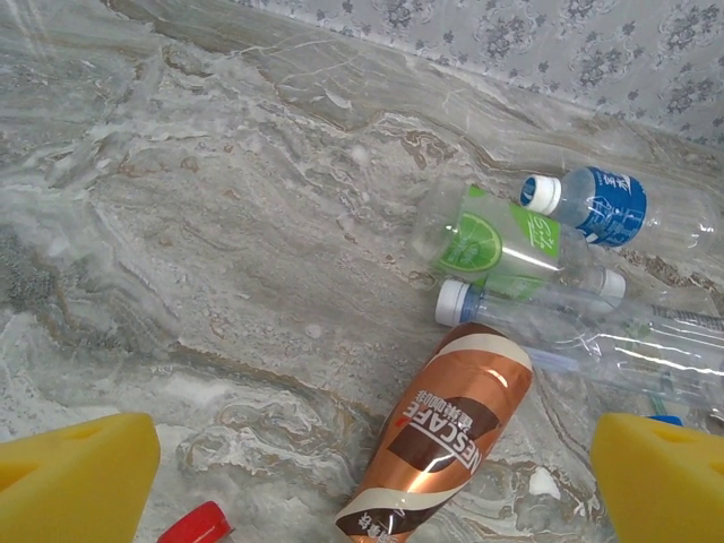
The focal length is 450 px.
[request] If the image were mirrored left-to-right, which side would the blue-label bottle at pixel (604, 206) be on relative to the copper-brown coffee bottle at pixel (447, 446), right or left?
[reply] left
[request] If someone said the copper-brown coffee bottle at pixel (447, 446) is farther from the camera than the blue-label bottle at pixel (604, 206), would they be wrong or right?
[reply] wrong
[request] In normalised coordinates running from -1 at the left edge to +1 at the right edge, is the blue-label bottle at pixel (604, 206)'s horizontal coordinate negative or positive?
[reply] positive
[request] Switching sharp focus from the copper-brown coffee bottle at pixel (447, 446) to the blue-label bottle at pixel (604, 206), should the focus distance move farther or nearer?
[reply] farther
